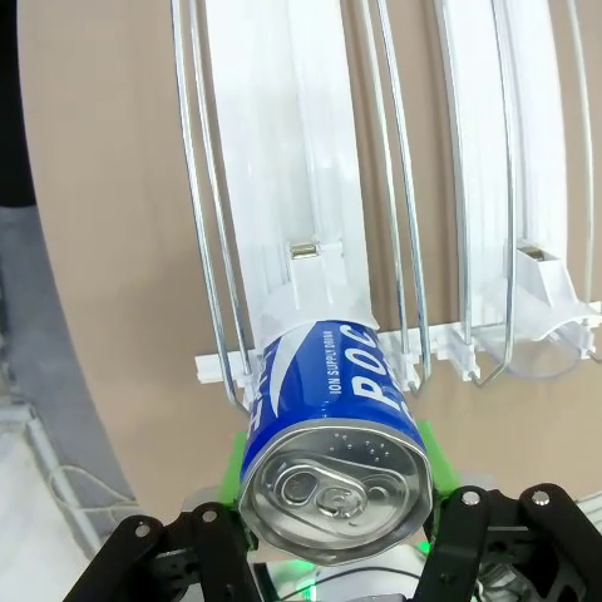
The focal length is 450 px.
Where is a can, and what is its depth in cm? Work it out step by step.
Location: (336, 488)
Edge pixels: (243, 467), (411, 418)
Apparent span = √((411 − 243)² + (467 − 418)²) = 175 px
True span ≈ 4.5 cm
Depth = focal length × true span / apparent span = 450 × 4.5 / 175 = 11.6 cm
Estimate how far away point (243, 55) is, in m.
0.187
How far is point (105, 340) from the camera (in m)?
0.239
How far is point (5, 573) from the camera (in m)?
0.970
